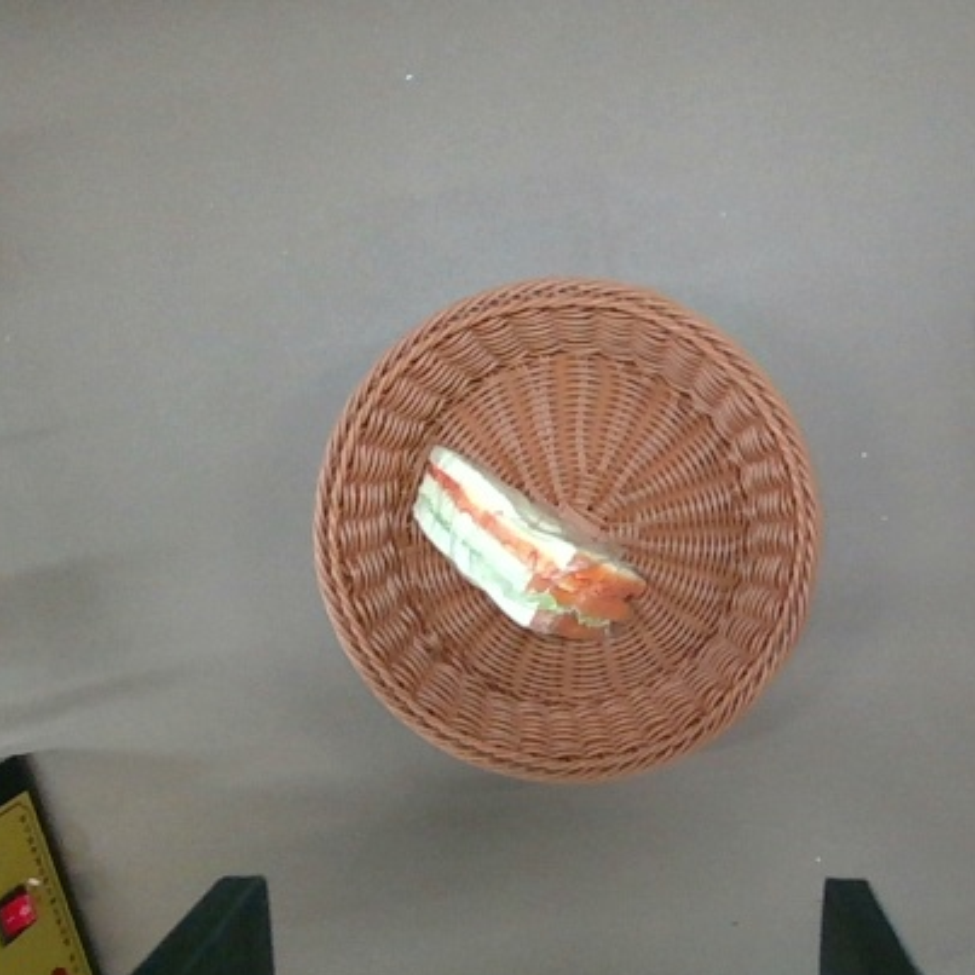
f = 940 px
Tell me if the tool tip is pointed at the sandwich with no more than 3 cm of miss.
a: Yes
b: No
b
The basket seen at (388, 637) right of the gripper?
a: Yes
b: No
b
How far must the jaws travel forward to reach the level of the sandwich?
a: 19.7 cm
b: 33.4 cm
b
How far into the scene is the basket, counting from the camera?
a: 119.3 cm
b: 57.3 cm
c: 248.6 cm
d: 518.0 cm
b
